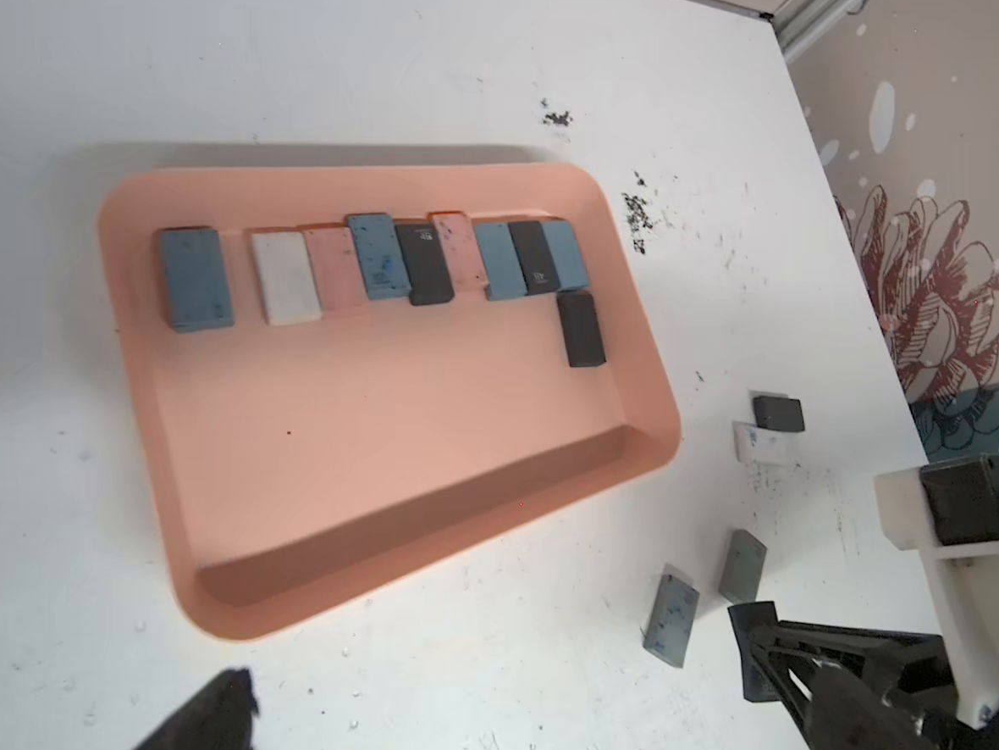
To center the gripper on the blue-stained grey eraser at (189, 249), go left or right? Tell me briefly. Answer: Should be left.
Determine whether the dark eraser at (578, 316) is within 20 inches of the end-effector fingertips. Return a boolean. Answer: True
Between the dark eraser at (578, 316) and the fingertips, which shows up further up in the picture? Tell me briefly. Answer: In the picture, the dark eraser at (578, 316) appears further up.
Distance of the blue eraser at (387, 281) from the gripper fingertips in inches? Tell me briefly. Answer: It measures 9.7 inches.
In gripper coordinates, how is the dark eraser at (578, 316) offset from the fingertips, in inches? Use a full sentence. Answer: Go 1.3 inches to the right, 2.0 inches down and 11.2 inches forward.
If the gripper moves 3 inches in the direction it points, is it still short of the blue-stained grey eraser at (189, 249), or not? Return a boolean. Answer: True
